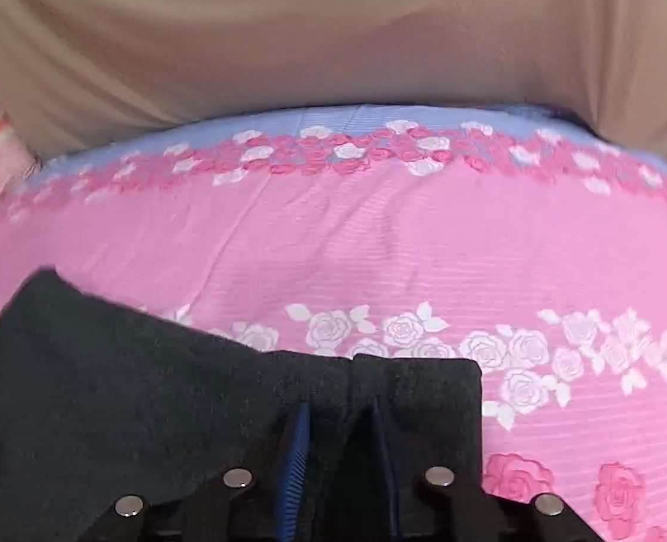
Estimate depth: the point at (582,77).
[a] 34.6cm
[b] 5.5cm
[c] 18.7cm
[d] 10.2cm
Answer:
a
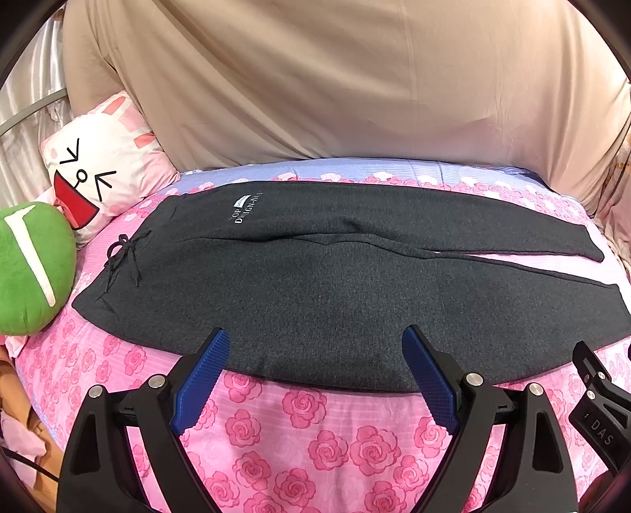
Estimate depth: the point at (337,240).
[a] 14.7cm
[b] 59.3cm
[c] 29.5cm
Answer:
c
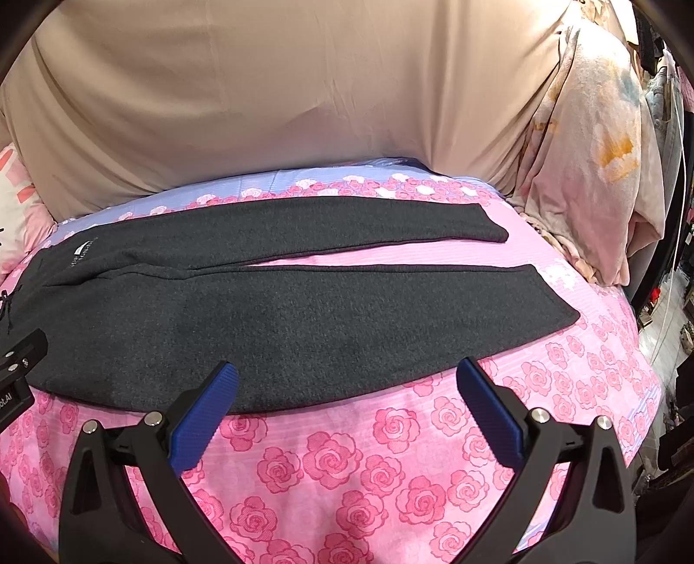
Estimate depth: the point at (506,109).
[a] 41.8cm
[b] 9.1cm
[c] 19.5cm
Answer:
a
